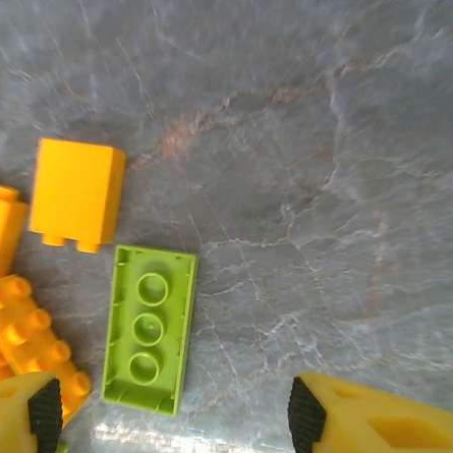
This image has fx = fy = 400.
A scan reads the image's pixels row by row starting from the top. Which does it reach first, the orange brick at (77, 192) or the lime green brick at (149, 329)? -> the orange brick
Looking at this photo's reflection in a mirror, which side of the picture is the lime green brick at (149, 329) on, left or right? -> right
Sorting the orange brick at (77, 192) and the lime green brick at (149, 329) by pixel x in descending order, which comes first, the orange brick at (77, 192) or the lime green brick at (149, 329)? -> the lime green brick
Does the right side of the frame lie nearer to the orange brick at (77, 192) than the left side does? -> no
